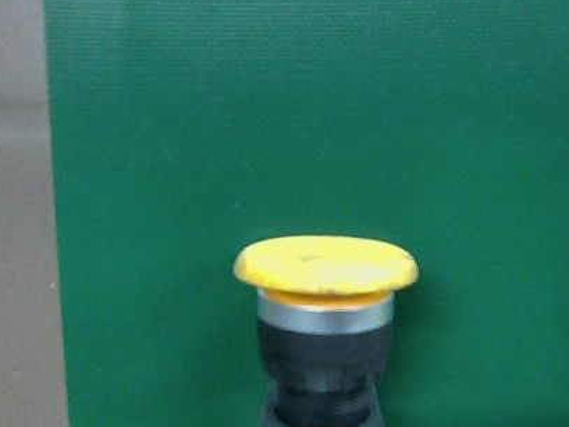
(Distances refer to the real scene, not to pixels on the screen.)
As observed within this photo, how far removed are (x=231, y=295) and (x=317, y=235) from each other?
0.025m

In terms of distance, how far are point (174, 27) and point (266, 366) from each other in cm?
8.0

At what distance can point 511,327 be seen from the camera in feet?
0.496

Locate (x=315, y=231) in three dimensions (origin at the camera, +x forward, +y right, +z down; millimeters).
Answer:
(153, 7, 4)

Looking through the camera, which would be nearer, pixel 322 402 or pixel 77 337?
pixel 322 402

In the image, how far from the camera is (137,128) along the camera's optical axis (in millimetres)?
153

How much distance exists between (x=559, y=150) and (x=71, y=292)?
0.120 meters

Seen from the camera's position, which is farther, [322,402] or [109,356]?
[109,356]

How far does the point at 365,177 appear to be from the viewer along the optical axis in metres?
0.151

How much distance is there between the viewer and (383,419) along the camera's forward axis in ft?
0.507

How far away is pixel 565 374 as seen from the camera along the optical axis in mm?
151

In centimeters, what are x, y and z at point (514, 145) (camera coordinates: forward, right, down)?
(14.8, 5.4, -1.6)

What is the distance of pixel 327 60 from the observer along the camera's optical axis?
0.150 meters

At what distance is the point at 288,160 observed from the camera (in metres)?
0.152

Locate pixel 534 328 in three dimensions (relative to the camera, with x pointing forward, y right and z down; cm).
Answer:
(15.1, 6.1, 2.8)

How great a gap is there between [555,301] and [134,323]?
0.101 metres

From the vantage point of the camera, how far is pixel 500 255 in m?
0.150

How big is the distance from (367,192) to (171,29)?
0.192 ft

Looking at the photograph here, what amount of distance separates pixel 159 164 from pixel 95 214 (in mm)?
19

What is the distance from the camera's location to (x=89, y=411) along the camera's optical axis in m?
0.159
